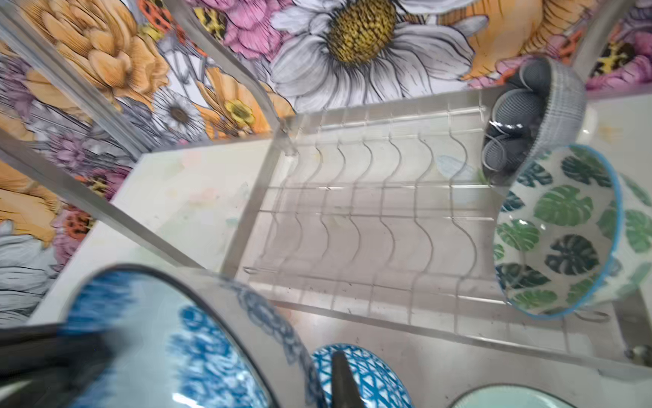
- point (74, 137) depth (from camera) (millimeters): 570
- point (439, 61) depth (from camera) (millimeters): 400
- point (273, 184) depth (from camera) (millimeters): 395
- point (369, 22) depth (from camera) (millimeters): 377
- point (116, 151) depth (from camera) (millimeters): 654
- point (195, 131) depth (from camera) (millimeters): 631
